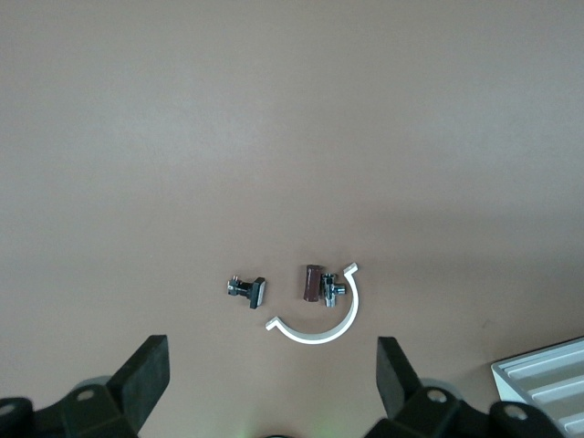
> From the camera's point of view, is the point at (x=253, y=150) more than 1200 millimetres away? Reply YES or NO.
NO
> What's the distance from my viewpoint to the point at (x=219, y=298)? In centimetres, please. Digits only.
65.7
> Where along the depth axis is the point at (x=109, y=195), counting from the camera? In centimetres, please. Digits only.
63.1
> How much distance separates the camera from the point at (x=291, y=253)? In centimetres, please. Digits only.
63.9
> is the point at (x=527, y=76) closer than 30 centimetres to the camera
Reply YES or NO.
NO
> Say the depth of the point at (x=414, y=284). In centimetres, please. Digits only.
64.2
